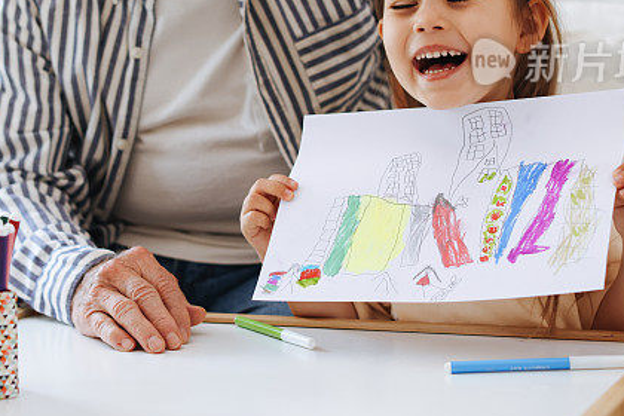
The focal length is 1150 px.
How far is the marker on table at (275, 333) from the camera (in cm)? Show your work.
Opposite edges: (234, 318), (315, 346)
True size ≈ 7.6 cm
Size in pixels = √((315 - 234)² + (346 - 318)²) = 86 px
Depth = focal length × true size / size in pixels = 1150 × 7.6 / 86 = 101.6 cm
